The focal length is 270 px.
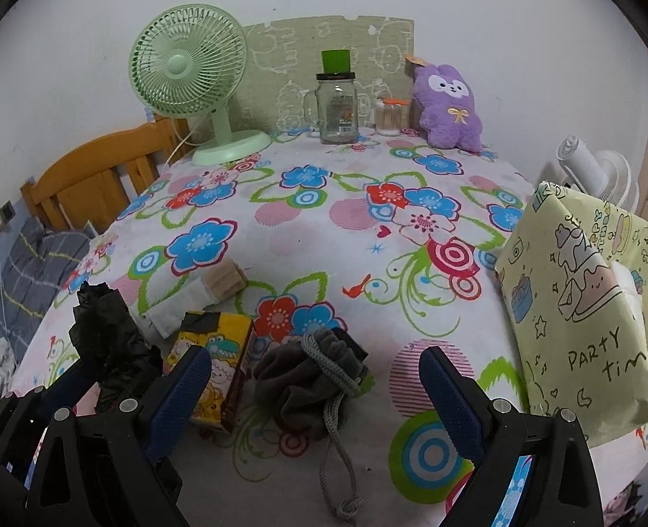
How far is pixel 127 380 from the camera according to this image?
0.100m

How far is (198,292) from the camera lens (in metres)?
0.191

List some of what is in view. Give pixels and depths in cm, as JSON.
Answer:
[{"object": "grey pouch", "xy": [308, 377], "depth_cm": 12.5}]

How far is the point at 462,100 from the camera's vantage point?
1.341 ft

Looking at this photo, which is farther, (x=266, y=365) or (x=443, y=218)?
(x=443, y=218)

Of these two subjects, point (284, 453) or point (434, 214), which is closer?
point (284, 453)

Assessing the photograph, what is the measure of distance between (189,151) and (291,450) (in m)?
0.687

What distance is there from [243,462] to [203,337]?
80 millimetres

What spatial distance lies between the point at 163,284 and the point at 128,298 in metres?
0.043

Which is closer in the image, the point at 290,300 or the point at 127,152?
the point at 290,300

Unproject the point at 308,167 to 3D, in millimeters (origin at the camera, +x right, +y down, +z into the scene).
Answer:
(-23, -145, 390)

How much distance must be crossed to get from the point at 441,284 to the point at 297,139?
448mm

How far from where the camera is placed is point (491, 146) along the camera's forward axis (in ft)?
1.862

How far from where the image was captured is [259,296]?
8.18 inches

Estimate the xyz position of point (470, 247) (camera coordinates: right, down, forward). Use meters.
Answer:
(0.142, -0.016, 0.233)

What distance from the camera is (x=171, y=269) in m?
0.240

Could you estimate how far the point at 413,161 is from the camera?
1.303 ft

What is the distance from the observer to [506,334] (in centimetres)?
16.2
